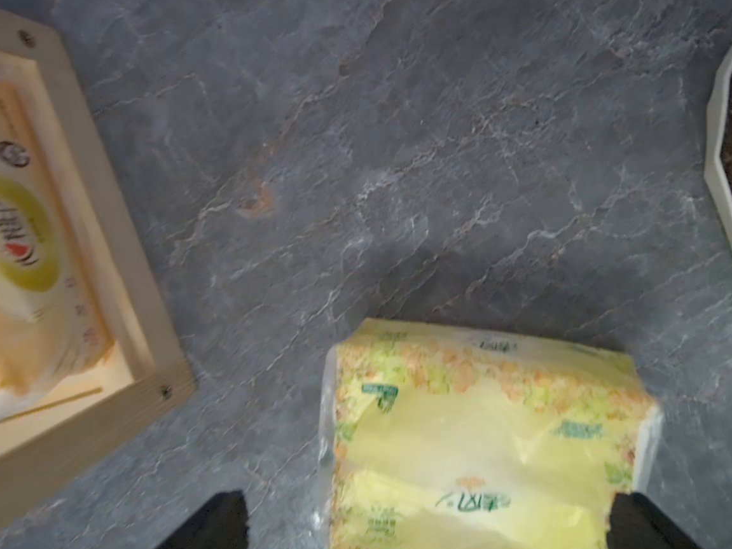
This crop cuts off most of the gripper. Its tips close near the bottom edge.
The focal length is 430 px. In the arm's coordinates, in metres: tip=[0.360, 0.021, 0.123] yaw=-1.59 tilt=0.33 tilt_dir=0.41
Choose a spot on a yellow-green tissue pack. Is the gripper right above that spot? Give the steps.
Yellow-green tissue pack: at (490, 435)
Spot straight below the gripper: (460, 392)
Offset right in the image ~ 0.011 m
Offset up in the image ~ -0.015 m
Image right, in the arm's axes = (cos(yaw), sin(yaw)) = (cos(-1.59), sin(-1.59)) = (-0.019, -1.000)
Image up, in the arm's axes = (-sin(yaw), cos(yaw)) = (1.000, -0.019)
Move = offset right * image right + offset up * image up = 0.011 * (-0.019, -1.000) + (-0.015) * (1.000, -0.019) = (-0.015, -0.011) m
Goal = tip + move = (0.360, 0.021) + (-0.015, -0.011) = (0.345, 0.010) m
Length of the move = sqrt((-0.015)**2 + (-0.011)**2) = 0.019 m
Lined up (within 0.02 m)? 0.019 < 0.02, so yes
